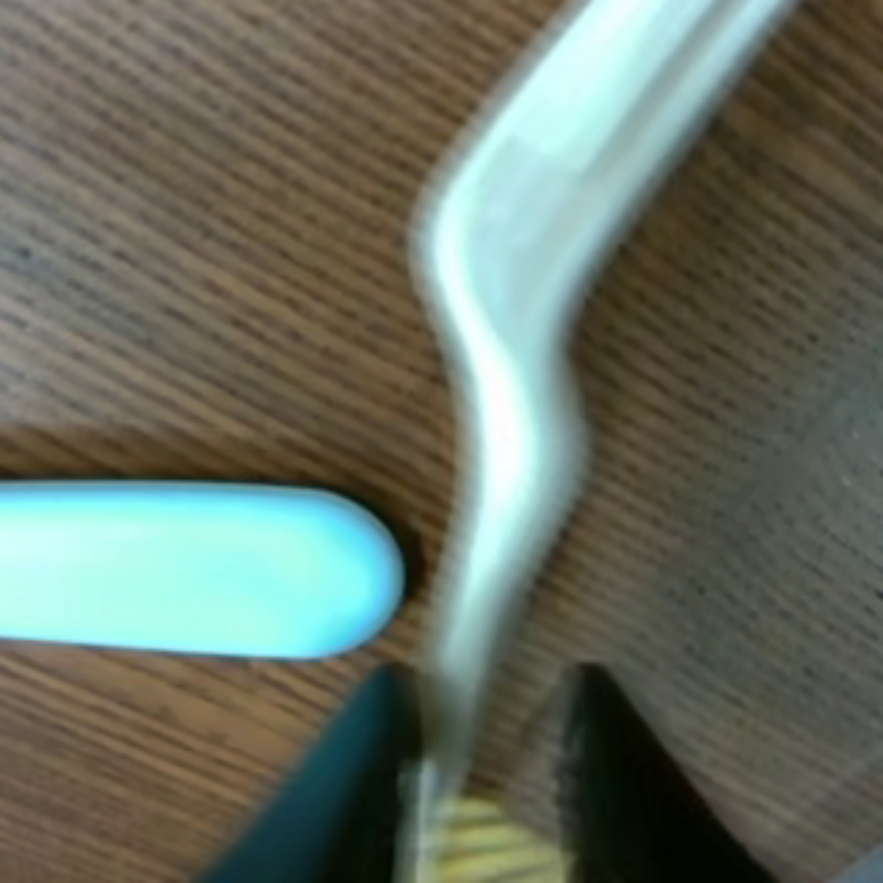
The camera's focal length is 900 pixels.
If I wanted my jaws lined up with the pale handle located at (1, 567), how far would I slide sideways?

52 millimetres to the left.

Find: distance between gripper tips and the white fork located at (511, 387).

Around 34 millimetres.

fingertips to the pale handle located at (1, 567), forward component along the approach axis only?

Around 6 millimetres.

Which vertical way does the arm shift, in its camera's picture, to aim straight at the pale handle located at (1, 567)?

Up.

